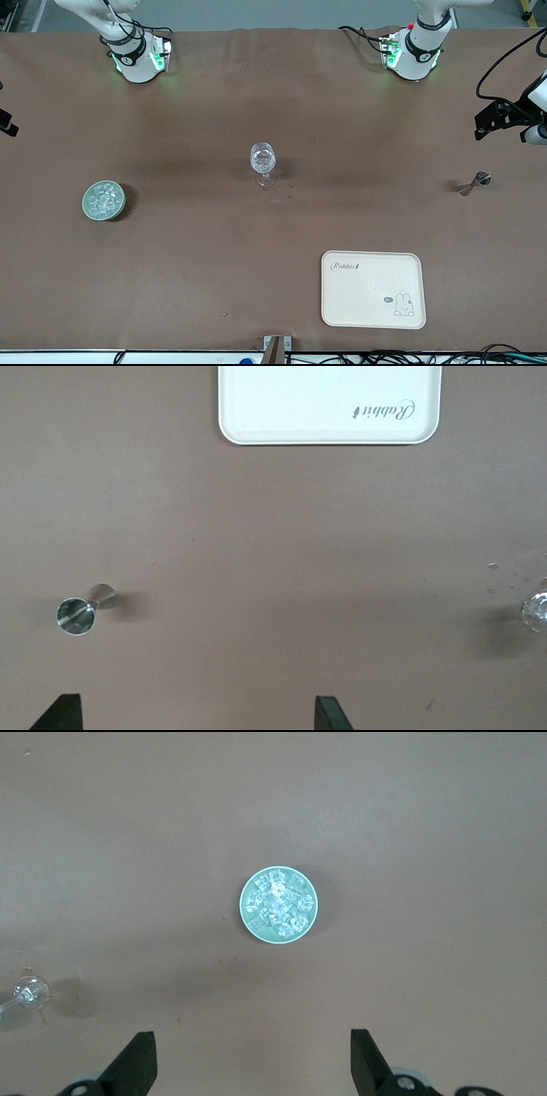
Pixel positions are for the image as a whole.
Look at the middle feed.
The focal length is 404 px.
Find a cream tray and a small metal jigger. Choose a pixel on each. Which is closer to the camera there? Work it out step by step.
Cream tray: at (329, 419), depth ≈ 56.5 cm
Small metal jigger: at (80, 612), depth ≈ 49.2 cm
Depths: 49.2 < 56.5
Answer: small metal jigger
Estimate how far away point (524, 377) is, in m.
0.56
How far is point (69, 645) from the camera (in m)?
0.61
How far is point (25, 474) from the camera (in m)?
0.58
